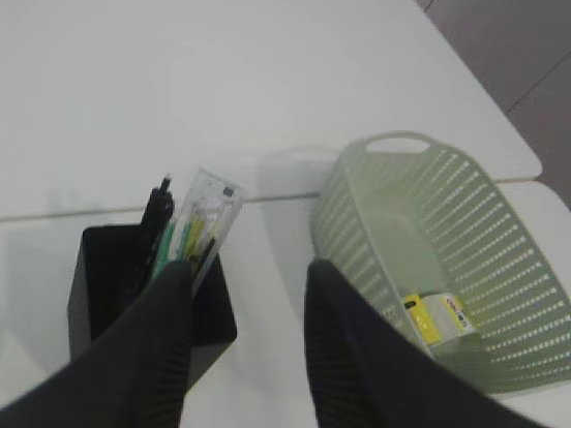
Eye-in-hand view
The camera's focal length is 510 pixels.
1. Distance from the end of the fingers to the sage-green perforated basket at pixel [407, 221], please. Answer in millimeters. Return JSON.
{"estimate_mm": 416}
